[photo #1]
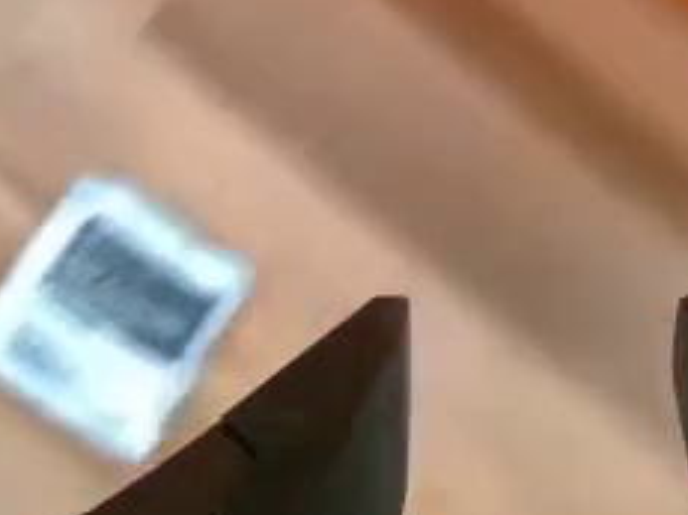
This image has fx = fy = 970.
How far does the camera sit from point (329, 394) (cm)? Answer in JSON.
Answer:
{"result_cm": 8.1}
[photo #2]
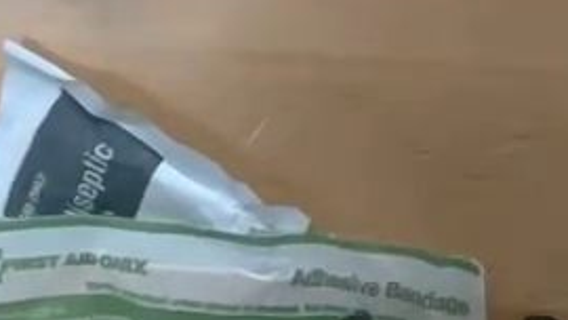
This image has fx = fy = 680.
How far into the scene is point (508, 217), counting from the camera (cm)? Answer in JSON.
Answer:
{"result_cm": 9.7}
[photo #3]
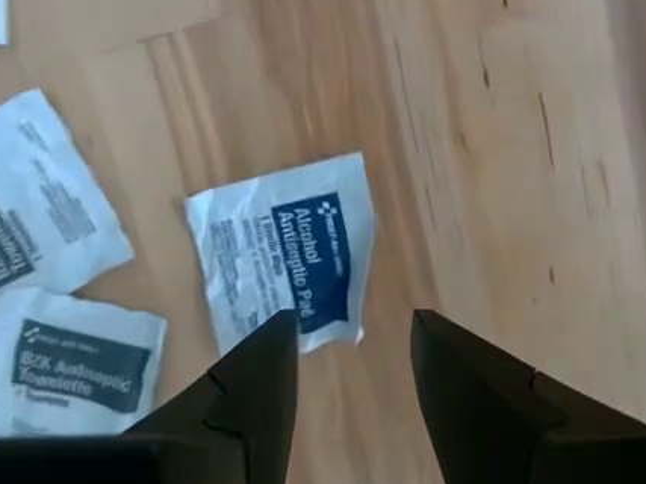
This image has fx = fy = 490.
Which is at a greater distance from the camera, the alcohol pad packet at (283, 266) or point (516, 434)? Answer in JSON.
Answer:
{"result": "alcohol pad packet at (283, 266)"}
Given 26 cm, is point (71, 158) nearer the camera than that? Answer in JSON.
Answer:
{"result": true}
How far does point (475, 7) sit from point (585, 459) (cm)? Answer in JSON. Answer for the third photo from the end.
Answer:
{"result_cm": 11.2}
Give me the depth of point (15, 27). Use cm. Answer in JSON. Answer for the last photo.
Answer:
{"result_cm": 12.6}
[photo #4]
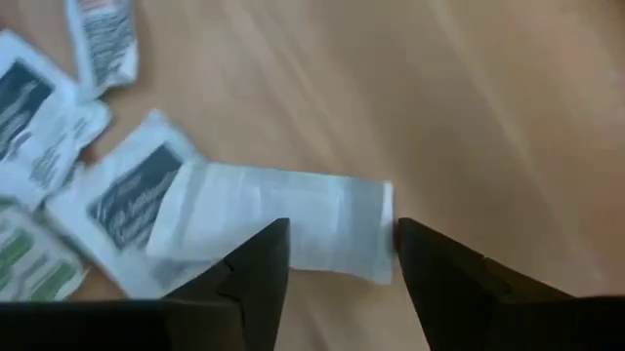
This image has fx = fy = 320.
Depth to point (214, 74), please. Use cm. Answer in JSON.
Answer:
{"result_cm": 11.7}
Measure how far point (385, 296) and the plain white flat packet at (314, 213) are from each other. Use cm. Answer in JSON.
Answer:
{"result_cm": 3.9}
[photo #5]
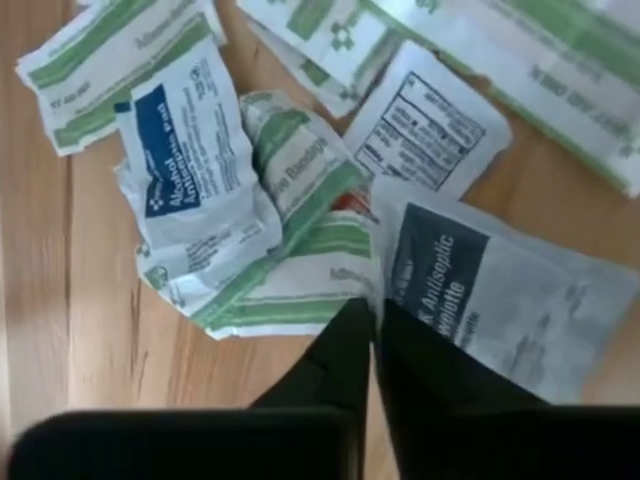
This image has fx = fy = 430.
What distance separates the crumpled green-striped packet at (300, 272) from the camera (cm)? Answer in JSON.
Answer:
{"result_cm": 12.1}
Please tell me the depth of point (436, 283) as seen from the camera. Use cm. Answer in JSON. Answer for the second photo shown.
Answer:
{"result_cm": 10.3}
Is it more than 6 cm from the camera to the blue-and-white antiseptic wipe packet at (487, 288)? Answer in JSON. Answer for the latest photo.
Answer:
{"result": true}
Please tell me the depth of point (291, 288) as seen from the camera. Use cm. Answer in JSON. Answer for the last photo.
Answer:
{"result_cm": 12.4}
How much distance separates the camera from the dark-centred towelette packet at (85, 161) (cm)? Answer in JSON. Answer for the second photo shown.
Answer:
{"result_cm": 11.5}
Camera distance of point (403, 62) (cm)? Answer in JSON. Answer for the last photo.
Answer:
{"result_cm": 9.4}
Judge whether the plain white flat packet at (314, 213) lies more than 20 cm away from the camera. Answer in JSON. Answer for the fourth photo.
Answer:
{"result": false}
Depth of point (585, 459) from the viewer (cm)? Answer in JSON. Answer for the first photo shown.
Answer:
{"result_cm": 23.3}
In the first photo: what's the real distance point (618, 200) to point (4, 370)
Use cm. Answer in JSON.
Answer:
{"result_cm": 15.2}
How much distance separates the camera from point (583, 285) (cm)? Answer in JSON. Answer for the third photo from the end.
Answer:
{"result_cm": 14.1}
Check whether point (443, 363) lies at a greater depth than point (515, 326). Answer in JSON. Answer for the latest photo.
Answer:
{"result": false}
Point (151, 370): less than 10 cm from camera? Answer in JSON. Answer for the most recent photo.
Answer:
{"result": false}
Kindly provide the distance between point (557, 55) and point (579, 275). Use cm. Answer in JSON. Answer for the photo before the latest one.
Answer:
{"result_cm": 7.6}
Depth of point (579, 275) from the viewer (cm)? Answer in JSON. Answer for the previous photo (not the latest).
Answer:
{"result_cm": 10.7}
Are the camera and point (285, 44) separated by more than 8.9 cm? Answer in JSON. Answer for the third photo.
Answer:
{"result": true}
